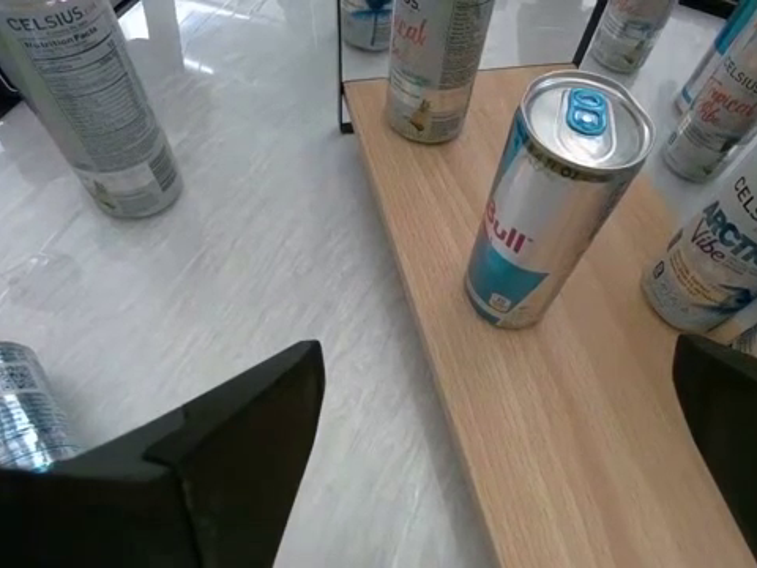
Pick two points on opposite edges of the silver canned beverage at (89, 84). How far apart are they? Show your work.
Real span ≈ 5.5 cm
Opposite edges: (41, 119), (128, 58)
Apparent span = √((128 - 41)² + (119 - 58)²) = 106 px
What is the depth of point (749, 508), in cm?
8.4
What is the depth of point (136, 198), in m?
0.320
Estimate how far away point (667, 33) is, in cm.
56.0
